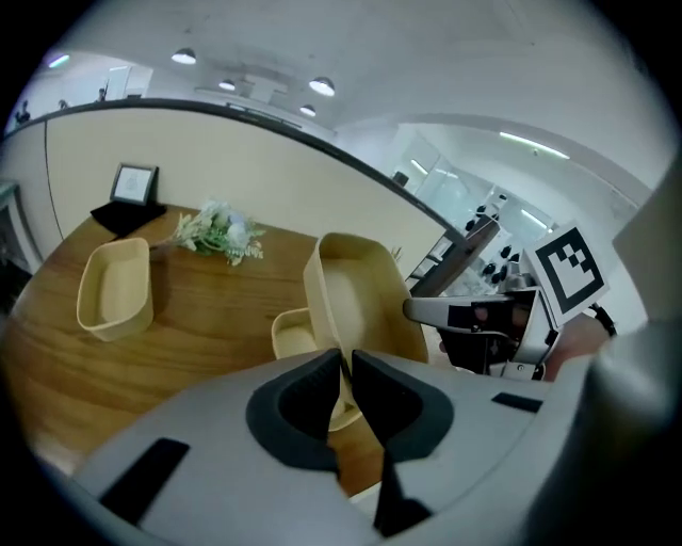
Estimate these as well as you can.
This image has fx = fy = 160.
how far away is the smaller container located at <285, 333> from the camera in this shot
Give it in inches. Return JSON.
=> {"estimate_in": 9}
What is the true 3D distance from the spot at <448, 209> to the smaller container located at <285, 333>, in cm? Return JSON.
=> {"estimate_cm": 400}
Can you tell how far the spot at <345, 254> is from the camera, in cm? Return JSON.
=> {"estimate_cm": 19}
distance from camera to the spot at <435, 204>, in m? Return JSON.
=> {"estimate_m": 3.37}
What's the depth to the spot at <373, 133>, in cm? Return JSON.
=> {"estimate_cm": 295}
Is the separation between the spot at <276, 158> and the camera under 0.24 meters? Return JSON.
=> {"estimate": false}
